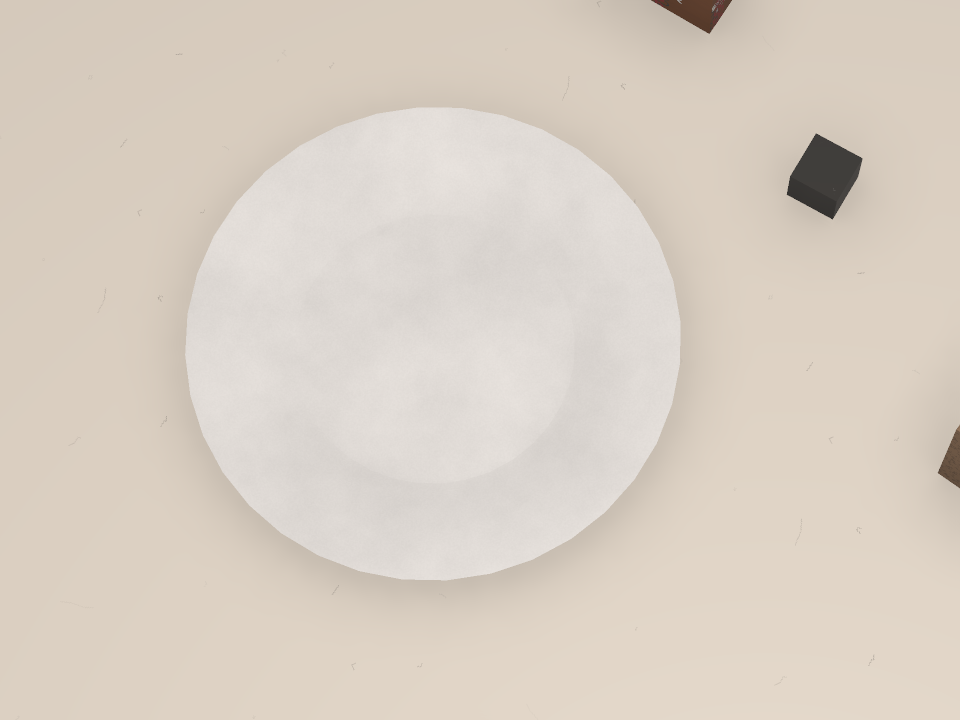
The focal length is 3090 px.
the spot at pixel column 377, row 221 range from camera: 1.42 m
the plate @ column 433, row 343 camera distance: 1.40 m
the cube @ column 824, row 176 observed depth: 1.40 m
